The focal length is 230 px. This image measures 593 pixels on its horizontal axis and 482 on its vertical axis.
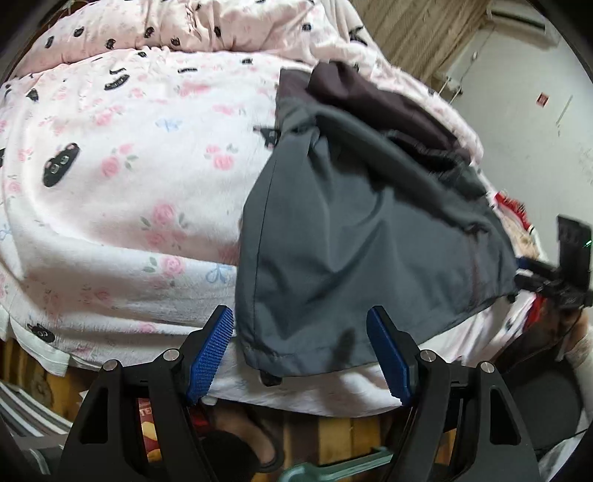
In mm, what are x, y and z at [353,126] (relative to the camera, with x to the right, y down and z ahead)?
(34, -76, 122)

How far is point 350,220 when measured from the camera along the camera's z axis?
0.13m

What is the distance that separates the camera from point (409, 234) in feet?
0.47

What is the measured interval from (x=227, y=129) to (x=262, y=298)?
10.7 cm

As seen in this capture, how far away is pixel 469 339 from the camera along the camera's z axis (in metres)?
0.20

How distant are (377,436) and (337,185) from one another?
698 mm

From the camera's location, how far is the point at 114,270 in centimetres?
8.2

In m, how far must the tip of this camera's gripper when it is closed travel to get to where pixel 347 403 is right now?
0.11

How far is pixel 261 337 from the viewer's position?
0.351 ft

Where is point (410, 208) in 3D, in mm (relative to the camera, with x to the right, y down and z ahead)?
(81, -30, 147)

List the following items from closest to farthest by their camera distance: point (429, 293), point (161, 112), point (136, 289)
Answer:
point (136, 289) < point (161, 112) < point (429, 293)

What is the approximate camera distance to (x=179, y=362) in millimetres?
65

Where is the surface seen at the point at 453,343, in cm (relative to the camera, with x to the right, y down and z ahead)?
(17.2, 10.2, 19.3)

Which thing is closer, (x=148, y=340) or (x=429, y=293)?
(x=148, y=340)

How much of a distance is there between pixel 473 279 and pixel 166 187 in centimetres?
25.1

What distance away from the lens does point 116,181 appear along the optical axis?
86 millimetres

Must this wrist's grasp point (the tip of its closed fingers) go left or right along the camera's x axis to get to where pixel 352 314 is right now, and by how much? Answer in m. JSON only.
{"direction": "right", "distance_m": 0.032}

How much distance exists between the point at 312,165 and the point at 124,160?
10.8 cm

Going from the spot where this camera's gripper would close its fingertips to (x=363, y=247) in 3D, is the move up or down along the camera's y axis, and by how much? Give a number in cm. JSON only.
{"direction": "up", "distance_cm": 3.6}

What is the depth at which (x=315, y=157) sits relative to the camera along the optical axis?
126 mm

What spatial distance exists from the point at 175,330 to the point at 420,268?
15.7 centimetres

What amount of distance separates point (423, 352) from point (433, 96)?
85.3cm

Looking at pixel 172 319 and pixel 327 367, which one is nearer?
pixel 172 319

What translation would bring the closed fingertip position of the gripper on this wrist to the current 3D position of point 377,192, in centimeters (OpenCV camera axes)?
(5.4, -7.4, 1.4)

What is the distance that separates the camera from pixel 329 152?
0.434 ft

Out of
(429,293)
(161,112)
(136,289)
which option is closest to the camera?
(136,289)

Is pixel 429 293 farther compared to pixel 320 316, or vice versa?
pixel 429 293
